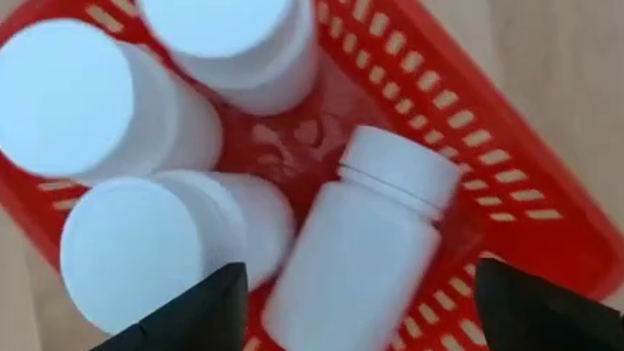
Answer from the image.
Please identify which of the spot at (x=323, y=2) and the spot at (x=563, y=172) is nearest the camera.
the spot at (x=563, y=172)
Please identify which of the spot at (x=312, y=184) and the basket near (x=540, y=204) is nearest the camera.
the basket near (x=540, y=204)
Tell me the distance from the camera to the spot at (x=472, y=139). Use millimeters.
around 127 millimeters
